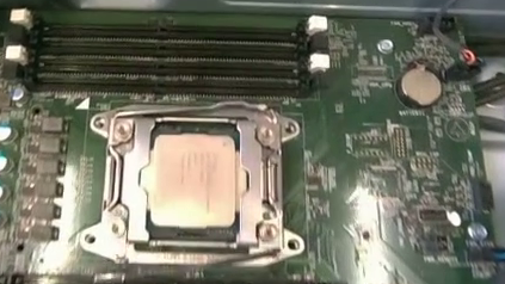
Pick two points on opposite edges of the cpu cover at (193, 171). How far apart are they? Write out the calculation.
Actual size ≈ 7.4 cm
Opposite edges: (191, 263), (195, 106)
Size in the image = √((195 - 191)² + (263 - 106)²) = 157 px
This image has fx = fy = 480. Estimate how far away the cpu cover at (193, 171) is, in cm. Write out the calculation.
Distance from the camera = focal length × actual size / size in the image = 480 × 7.4 / 157 = 22.6 cm
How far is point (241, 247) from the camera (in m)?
0.215
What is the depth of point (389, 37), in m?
0.251
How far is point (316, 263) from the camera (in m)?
0.218
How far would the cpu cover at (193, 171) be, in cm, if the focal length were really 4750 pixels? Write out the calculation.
Distance from the camera = focal length × actual size / size in the image = 4750 × 7.4 / 157 = 223.9 cm
